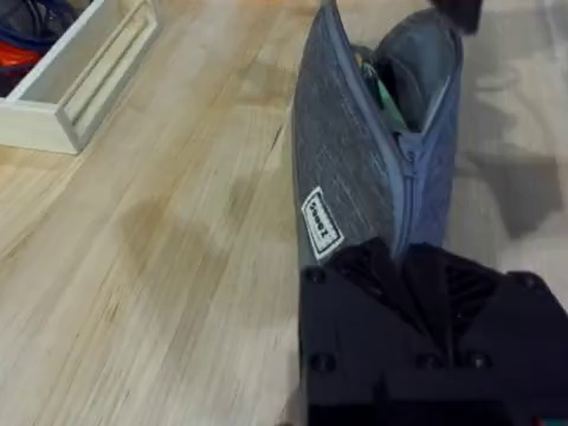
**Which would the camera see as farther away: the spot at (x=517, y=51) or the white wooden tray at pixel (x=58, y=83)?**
the spot at (x=517, y=51)

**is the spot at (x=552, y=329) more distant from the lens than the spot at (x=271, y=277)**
no

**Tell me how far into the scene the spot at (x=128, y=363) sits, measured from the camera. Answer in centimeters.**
23.8 cm

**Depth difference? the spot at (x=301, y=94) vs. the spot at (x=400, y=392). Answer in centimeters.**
20.0 cm

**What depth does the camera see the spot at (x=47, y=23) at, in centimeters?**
38.7 cm

